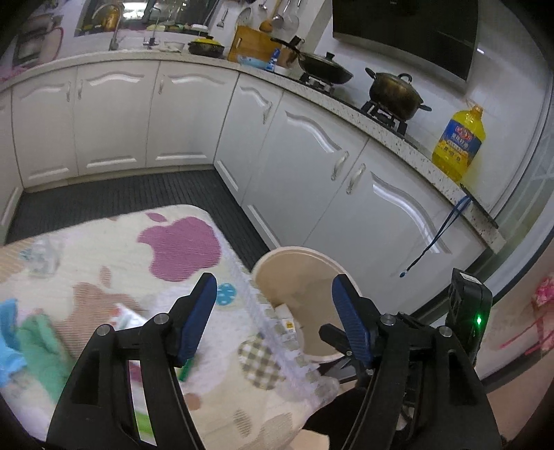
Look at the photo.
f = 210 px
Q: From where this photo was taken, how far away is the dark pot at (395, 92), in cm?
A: Its depth is about 60 centimeters.
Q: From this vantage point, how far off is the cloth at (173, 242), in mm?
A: I'd estimate 302 millimeters.
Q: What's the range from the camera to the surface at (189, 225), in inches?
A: Estimated at 13 inches.
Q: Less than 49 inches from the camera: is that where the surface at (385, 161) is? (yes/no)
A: Yes.
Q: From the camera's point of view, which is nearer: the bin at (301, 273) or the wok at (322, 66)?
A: The bin, it seems.
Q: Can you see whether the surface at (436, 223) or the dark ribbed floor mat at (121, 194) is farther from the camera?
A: Looks like the dark ribbed floor mat at (121, 194).
